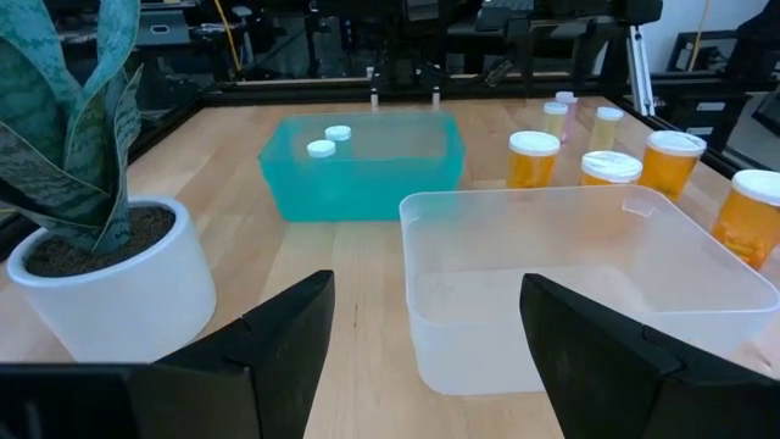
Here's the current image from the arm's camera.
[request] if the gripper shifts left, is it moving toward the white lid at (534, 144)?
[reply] No.
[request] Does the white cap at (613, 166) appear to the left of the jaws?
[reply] No.
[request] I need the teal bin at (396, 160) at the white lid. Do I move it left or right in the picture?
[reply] Right.
